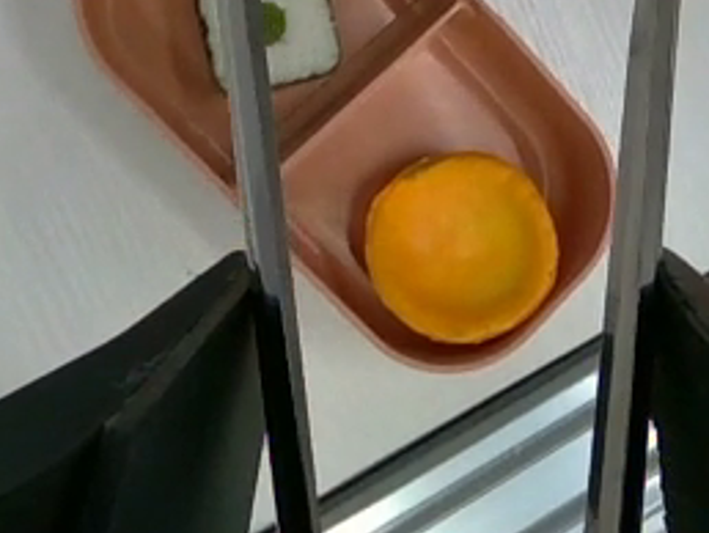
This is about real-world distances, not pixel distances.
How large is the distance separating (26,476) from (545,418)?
1.128ft

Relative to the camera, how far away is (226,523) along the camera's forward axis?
0.125m

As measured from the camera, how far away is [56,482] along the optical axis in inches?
3.05

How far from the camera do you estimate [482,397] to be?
399mm

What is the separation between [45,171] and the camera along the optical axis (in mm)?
356

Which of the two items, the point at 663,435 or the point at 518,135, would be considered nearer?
the point at 663,435

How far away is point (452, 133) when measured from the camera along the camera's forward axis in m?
0.375

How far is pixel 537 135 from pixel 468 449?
0.384 ft

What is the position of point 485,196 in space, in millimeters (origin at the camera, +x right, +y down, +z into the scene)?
(44, -23, 355)

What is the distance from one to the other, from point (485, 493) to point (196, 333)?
30.7cm

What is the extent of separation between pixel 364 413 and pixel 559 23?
0.517 ft

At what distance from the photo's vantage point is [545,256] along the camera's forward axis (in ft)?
1.170

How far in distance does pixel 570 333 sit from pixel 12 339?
0.640 feet

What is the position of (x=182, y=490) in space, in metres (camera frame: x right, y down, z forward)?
(-0.016, 0.021, 0.107)

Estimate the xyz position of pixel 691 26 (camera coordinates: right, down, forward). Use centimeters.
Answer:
(12.9, -9.2, 39.5)

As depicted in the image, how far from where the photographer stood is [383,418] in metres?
0.392

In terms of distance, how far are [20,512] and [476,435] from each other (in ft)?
1.111

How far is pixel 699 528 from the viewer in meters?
0.115

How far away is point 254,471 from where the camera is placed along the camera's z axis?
5.50 inches

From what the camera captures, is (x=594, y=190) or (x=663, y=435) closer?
(x=663, y=435)
